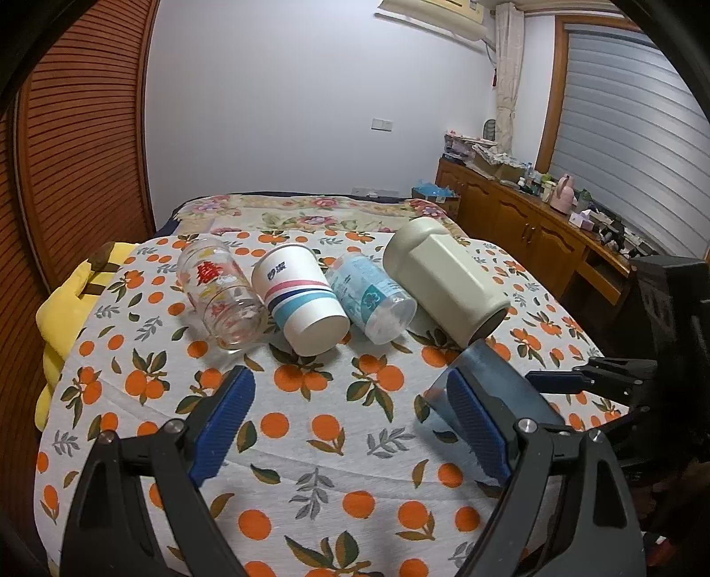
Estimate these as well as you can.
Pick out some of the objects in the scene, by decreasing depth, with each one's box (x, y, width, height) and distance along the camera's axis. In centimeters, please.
- blue plastic bag: [413, 180, 43, 17], 198.1 cm
- wooden cabinet: [458, 182, 42, 60], 175.2 cm
- wooden cabinet: [491, 195, 49, 72], 145.3 cm
- pink kettle: [550, 174, 24, 40], 121.1 cm
- wooden cabinet: [523, 219, 62, 80], 119.6 cm
- clear plastic cup: [325, 253, 92, 92], 23.2 cm
- white striped paper cup: [251, 244, 99, 112], 22.4 cm
- clear plastic cup: [177, 238, 91, 112], 20.7 cm

